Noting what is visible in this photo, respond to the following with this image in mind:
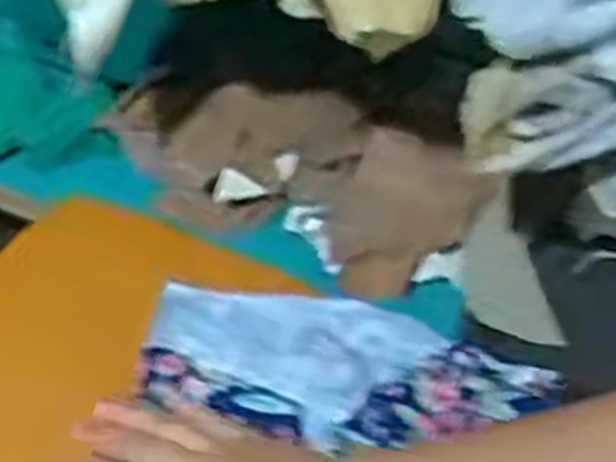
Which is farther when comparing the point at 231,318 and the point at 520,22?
the point at 231,318

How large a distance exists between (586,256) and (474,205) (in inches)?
3.50

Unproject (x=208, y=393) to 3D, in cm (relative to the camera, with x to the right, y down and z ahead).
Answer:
(-5.3, 8.8, 65.0)

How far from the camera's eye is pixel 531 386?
0.675 m

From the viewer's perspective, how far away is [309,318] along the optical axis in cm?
70.6

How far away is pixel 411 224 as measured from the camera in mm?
867

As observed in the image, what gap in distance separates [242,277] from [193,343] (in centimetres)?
8.8

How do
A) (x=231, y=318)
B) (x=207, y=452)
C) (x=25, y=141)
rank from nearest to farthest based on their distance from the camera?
(x=207, y=452), (x=231, y=318), (x=25, y=141)

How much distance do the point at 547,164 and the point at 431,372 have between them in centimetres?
13.3

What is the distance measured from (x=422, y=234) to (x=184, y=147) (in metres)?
0.188

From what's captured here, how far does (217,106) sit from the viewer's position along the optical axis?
90.9cm

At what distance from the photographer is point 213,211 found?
88.8 centimetres

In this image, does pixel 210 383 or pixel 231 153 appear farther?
pixel 231 153

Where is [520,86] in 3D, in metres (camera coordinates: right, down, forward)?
(0.115, -0.078, 0.641)

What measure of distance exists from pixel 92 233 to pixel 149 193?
6.15 inches

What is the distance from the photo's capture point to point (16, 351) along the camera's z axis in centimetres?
76.6

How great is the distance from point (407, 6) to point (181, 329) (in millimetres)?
222

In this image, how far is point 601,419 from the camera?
1.547 ft

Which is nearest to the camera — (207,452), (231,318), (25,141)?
(207,452)

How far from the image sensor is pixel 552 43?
60.0 cm

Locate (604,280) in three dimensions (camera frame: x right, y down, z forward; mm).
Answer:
(213, 36, 847)

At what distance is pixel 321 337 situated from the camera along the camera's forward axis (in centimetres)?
69.5
